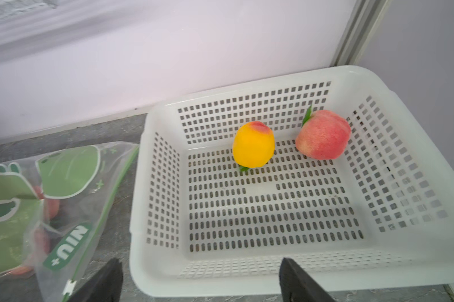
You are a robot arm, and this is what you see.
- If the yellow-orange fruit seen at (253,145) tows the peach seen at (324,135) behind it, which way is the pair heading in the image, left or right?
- Left.
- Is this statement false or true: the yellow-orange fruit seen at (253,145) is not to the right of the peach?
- True.
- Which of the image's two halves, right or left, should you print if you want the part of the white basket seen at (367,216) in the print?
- Right.
